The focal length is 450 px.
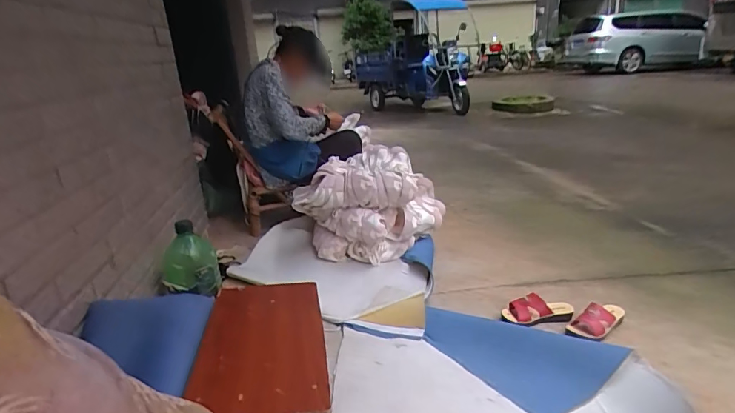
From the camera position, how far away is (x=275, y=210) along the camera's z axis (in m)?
2.009

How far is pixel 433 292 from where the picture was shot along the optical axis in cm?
154.6

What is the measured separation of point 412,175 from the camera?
1715 mm

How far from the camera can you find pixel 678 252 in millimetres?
1685

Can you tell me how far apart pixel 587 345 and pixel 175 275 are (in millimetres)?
1139

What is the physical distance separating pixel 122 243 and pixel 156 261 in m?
0.104

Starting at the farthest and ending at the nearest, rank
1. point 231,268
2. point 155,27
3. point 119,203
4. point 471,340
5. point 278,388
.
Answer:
point 231,268, point 155,27, point 471,340, point 119,203, point 278,388

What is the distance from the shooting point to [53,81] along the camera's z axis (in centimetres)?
91.2

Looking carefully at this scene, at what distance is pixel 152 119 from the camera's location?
134.0 cm

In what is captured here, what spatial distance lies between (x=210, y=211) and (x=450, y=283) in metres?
1.211

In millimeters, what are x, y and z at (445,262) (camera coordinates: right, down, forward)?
(297, 213, 1701)

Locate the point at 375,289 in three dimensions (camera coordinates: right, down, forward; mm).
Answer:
(26, 277, 1484)

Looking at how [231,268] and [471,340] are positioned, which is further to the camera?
[231,268]

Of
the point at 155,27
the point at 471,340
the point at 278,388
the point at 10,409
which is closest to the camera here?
the point at 10,409

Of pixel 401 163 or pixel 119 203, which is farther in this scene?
pixel 401 163

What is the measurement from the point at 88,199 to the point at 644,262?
175.8 cm

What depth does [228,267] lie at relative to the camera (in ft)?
5.570

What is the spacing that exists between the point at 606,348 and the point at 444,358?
1.328 ft

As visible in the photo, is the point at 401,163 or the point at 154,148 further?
the point at 401,163

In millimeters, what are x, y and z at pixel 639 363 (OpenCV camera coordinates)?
(652, 376, 1074)

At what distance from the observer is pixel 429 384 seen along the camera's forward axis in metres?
1.121

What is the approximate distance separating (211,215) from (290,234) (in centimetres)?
52.2

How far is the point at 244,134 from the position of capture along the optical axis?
1.884 meters
